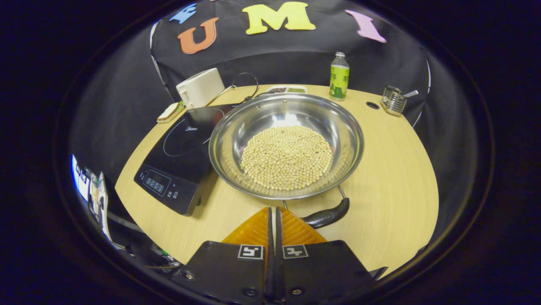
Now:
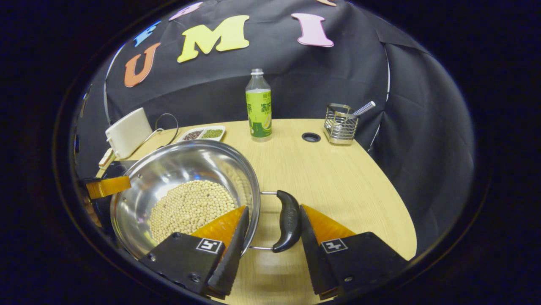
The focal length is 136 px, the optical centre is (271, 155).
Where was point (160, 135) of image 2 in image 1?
[235, 90]
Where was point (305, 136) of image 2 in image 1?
[368, 103]
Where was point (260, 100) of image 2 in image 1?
[343, 73]
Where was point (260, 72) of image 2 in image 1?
[342, 54]
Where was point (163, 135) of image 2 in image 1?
[239, 90]
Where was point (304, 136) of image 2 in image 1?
[367, 104]
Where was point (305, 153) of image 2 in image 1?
[370, 115]
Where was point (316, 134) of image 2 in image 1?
[376, 104]
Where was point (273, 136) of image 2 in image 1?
[346, 99]
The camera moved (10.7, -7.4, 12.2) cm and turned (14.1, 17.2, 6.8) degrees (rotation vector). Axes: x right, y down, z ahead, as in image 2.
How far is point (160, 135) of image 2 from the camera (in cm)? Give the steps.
In image 1: (235, 90)
Lens distortion: too large to triangulate
Depth ≈ 43.5 cm
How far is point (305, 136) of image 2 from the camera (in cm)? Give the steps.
In image 1: (368, 103)
Lens distortion: too large to triangulate
Depth ≈ 38.3 cm
